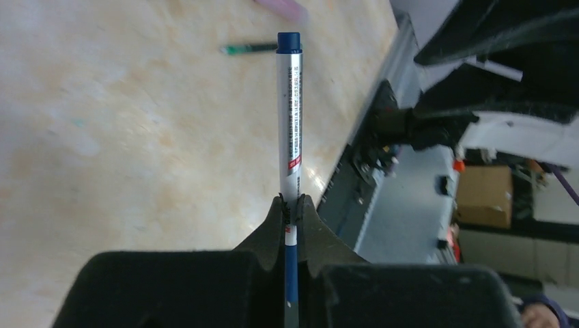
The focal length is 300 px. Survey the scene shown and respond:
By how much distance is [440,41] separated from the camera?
0.720 ft

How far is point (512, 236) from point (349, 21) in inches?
170.18

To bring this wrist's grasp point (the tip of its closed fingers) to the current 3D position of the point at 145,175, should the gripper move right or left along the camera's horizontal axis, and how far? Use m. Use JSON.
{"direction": "left", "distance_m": 0.115}

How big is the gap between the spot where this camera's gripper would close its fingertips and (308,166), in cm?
23.6

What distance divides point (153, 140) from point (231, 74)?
0.336 feet

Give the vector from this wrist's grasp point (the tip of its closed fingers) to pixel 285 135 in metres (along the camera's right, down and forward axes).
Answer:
(-0.004, -0.031, -0.024)

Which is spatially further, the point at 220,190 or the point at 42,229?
the point at 220,190

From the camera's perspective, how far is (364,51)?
0.500m

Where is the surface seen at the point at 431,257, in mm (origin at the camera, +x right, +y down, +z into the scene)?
(360, 245, 771)

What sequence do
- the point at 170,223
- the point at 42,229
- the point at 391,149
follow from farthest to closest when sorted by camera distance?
the point at 391,149 > the point at 170,223 > the point at 42,229

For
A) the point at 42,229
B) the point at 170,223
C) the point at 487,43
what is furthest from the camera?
the point at 170,223

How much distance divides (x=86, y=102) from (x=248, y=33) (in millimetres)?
171

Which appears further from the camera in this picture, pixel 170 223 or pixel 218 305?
pixel 170 223

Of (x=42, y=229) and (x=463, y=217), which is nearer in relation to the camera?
(x=42, y=229)

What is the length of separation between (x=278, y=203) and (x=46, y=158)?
0.518 feet

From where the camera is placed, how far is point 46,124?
18.1 centimetres

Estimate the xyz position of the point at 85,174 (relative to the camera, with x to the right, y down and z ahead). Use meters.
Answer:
(-0.141, 0.007, 0.197)

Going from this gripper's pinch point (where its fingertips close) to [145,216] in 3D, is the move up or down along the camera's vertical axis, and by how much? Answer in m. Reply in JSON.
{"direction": "down", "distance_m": 0.021}

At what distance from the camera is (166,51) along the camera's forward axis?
0.784 ft

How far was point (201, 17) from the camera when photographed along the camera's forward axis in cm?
26.3

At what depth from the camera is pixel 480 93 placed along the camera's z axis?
258mm

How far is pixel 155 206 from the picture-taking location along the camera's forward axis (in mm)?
233

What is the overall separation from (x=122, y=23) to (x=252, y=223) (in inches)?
8.21

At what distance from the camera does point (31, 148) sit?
0.176 meters

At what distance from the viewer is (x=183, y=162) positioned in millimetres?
251

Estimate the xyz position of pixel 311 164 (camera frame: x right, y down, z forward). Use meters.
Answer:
(0.023, 0.000, 0.389)

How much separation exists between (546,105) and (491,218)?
381.3cm
